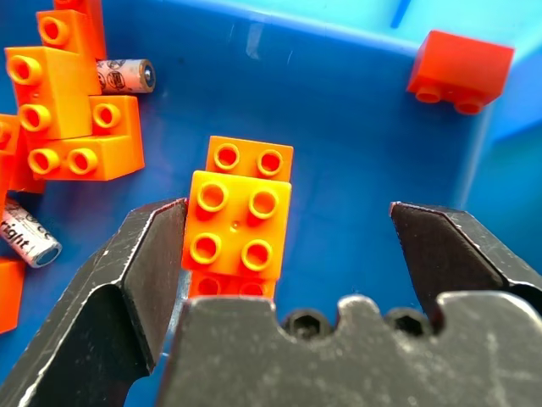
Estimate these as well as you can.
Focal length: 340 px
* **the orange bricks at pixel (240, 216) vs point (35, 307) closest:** orange bricks at pixel (240, 216)
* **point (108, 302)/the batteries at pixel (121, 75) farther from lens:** batteries at pixel (121, 75)
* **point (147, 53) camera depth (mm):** 156
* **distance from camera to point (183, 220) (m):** 0.11
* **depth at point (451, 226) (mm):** 76
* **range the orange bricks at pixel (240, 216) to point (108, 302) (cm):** 5
